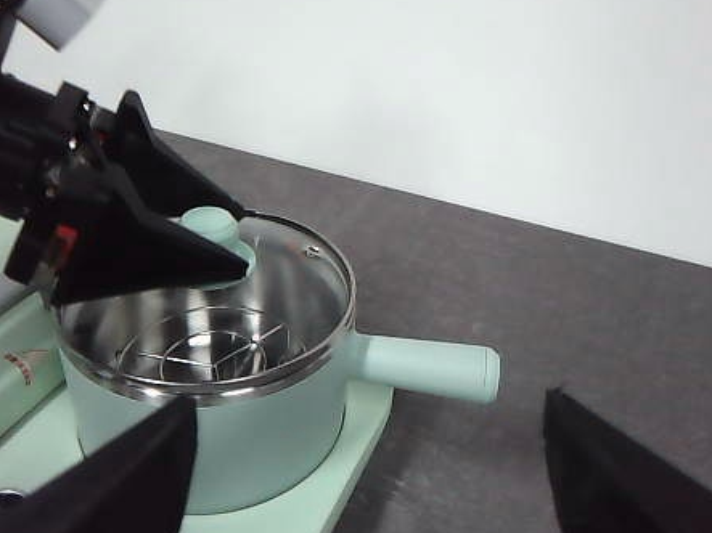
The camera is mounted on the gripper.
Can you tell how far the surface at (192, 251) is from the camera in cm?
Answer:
34.3 cm
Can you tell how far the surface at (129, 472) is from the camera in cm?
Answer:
9.6 cm
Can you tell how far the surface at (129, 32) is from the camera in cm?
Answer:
84.9 cm
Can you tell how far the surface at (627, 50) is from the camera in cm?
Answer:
65.5 cm
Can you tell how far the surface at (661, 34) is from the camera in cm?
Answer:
63.7 cm
